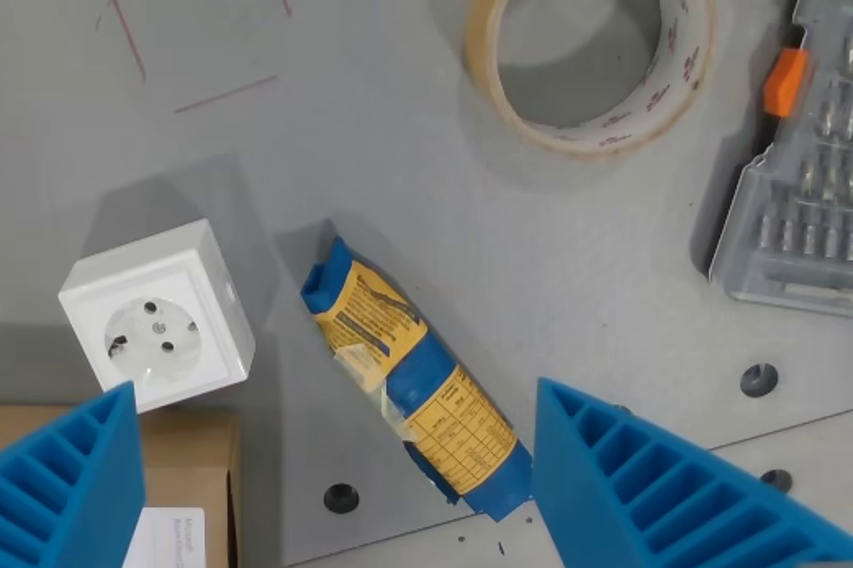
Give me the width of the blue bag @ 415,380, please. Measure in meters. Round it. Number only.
0.04

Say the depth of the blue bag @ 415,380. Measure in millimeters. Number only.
445

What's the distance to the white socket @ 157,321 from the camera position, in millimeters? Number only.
423

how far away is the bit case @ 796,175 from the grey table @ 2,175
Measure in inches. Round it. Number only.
13

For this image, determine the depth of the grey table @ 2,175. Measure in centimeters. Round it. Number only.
43

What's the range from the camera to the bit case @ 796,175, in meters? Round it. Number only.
0.42

